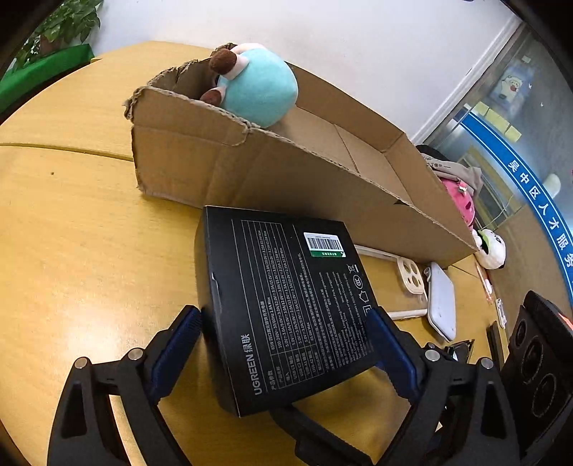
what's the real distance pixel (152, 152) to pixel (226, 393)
124 mm
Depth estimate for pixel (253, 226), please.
113 mm
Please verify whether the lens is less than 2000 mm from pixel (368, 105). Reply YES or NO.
YES
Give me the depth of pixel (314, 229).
132 mm
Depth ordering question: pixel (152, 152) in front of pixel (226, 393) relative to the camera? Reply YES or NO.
NO
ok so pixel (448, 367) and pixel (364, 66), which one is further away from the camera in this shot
pixel (364, 66)
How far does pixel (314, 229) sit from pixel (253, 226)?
39 mm
